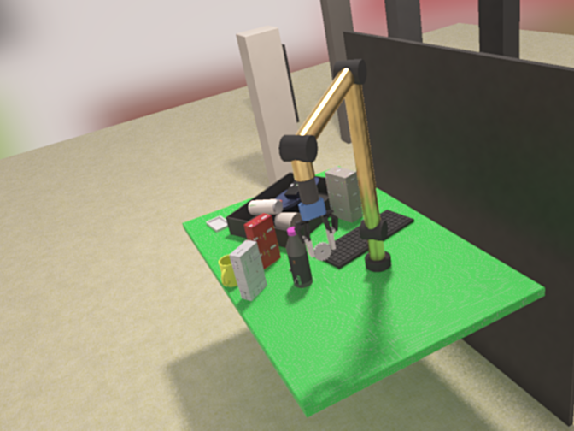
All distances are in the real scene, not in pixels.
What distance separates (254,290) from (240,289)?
0.04m

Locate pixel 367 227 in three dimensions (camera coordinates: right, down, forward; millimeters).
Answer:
(242, 35, 1650)

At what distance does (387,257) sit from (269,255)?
1.295 feet

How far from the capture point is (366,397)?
2082 millimetres

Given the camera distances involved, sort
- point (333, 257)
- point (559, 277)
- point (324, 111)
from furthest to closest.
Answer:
point (333, 257) → point (559, 277) → point (324, 111)

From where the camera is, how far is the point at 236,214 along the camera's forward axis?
2.10 m

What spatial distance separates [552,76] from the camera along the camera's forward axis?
1367 millimetres

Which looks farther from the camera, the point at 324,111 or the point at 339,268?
the point at 339,268

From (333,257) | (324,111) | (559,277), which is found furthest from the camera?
(333,257)

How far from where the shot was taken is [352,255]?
1787 millimetres

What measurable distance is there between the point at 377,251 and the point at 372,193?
0.651ft

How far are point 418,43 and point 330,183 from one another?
56.0cm

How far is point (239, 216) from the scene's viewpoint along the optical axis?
211.9 cm

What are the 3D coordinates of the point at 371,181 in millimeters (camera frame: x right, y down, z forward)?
(242, -96, 1572)

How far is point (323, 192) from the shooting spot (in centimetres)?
225.4

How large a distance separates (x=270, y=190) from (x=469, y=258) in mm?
872

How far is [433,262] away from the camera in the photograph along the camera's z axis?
1.69m

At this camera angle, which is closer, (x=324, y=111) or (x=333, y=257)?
(x=324, y=111)

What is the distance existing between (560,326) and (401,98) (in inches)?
37.30

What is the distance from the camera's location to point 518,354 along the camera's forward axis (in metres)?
1.92

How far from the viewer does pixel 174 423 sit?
7.073 ft

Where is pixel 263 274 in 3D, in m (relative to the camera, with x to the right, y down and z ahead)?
(-0.073, 0.186, 1.733)
